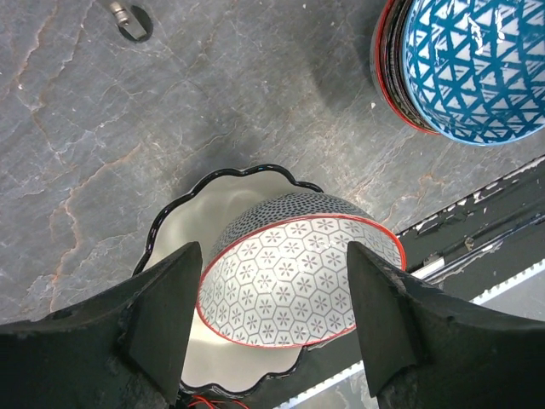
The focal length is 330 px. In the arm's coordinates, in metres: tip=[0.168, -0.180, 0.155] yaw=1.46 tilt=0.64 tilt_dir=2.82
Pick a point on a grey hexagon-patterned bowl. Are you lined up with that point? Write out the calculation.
Grey hexagon-patterned bowl: pixel (273, 290)
Spot straight below the gripper: (248, 185)
Offset right in the image ≈ 0.010 m
Offset up in the image ≈ -0.060 m
Image right, in the arm's axes = (cos(yaw), sin(yaw)) = (cos(1.46), sin(1.46)) = (0.111, 0.994)
Image up, in the arm's axes = (-sin(yaw), cos(yaw)) = (-0.994, 0.111)
Move = offset right × image right + offset up × image up = 0.010 × (0.111, 0.994) + (-0.060) × (-0.994, 0.111) = (0.061, 0.003) m
New position = tip + move = (0.168, -0.180) + (0.061, 0.003) = (0.229, -0.177) m
Length of the move = √(0.061² + 0.003²) = 0.061 m
Lined up (within 0.02 m)? 0.061 ≥ 0.02, so no
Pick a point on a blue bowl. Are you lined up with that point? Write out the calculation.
Blue bowl: pixel (473, 53)
Spot straight below the gripper: (248, 185)
Offset right in the image ≈ 0.153 m
Offset up in the image ≈ 0.100 m
Image right, in the arm's axes = (cos(yaw), sin(yaw)) = (cos(1.46), sin(1.46)) = (0.111, 0.994)
Image up, in the arm's axes = (-sin(yaw), cos(yaw)) = (-0.994, 0.111)
Move = offset right × image right + offset up × image up = 0.153 × (0.111, 0.994) + 0.100 × (-0.994, 0.111) = (-0.082, 0.163) m
New position = tip + move = (0.168, -0.180) + (-0.082, 0.163) = (0.086, -0.017) m
Length of the move = √((-0.082)² + 0.163²) = 0.182 m
Lined up (within 0.02 m)? 0.182 ≥ 0.02, so no
